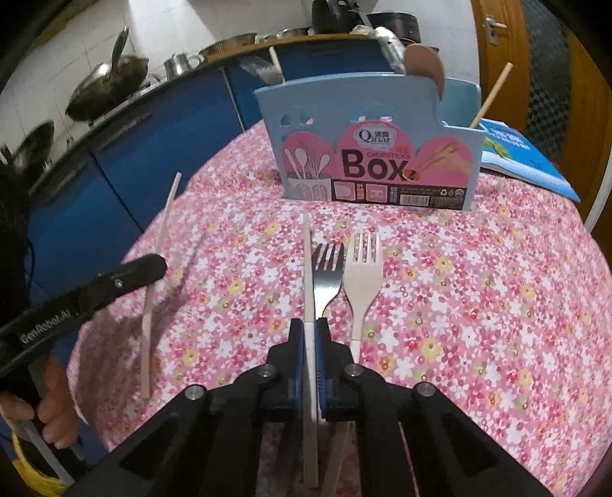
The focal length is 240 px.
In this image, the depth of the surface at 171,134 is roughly 44 cm.
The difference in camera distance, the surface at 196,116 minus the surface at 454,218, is 29 cm.
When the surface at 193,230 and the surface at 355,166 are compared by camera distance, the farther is the surface at 193,230.
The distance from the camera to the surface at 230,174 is 30 cm.
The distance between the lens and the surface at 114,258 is 48 cm.
